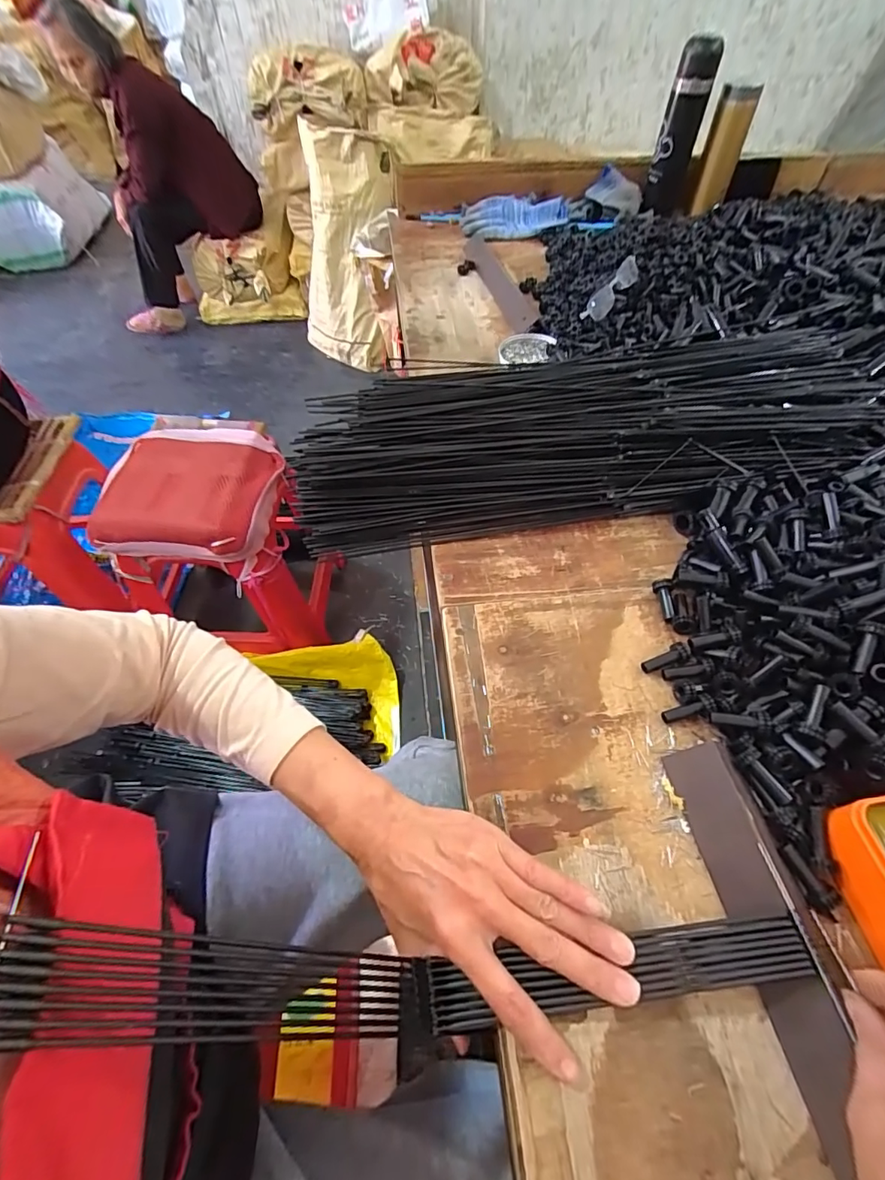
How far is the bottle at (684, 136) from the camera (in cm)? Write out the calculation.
Opposite edges: (707, 34), (655, 215)
Actual size ≈ 33.4 cm
Size in pixels = √((707 - 655)² + (215 - 34)²) = 188 px
Focal length ≈ 490 px
Distance from the camera = focal length × actual size / size in pixels = 490 × 33.4 / 188 = 87.1 cm
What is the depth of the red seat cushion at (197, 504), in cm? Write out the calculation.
Opposite edges: (95, 506), (279, 506)
Actual size ≈ 36.3 cm
Size in pixels = 279 - 95 = 184 px
Distance from the camera = focal length × actual size / size in pixels = 490 × 36.3 / 184 = 96.7 cm
